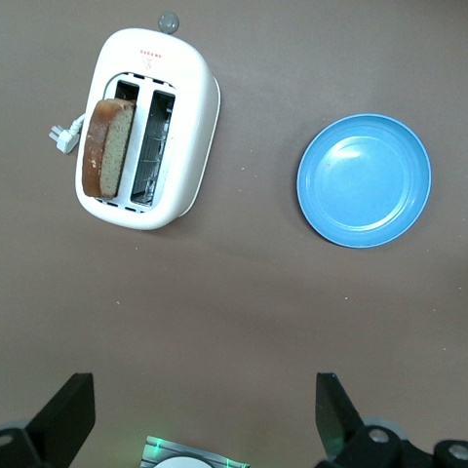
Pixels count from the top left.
Suppose the arm on whichever side of the frame is closer handles the blue plate @ x=365, y=170. Is that the left-side arm?
No
Suppose I mirror this picture across its vertical axis. Would the toaster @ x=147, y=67 then appear on the left or right?
Right
